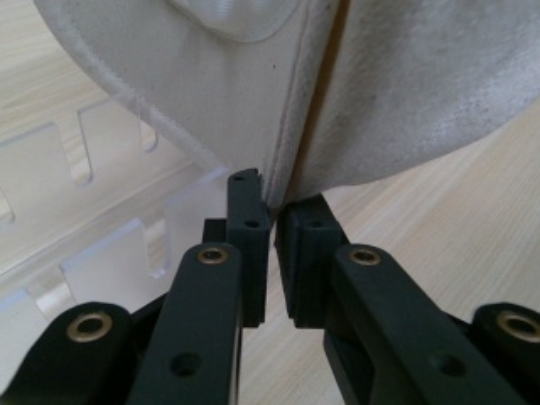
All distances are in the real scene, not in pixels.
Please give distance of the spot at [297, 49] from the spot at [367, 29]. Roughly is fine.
14mm
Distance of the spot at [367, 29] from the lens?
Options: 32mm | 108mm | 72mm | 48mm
72mm
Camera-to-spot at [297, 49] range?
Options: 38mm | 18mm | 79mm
79mm
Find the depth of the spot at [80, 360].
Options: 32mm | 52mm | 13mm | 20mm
52mm
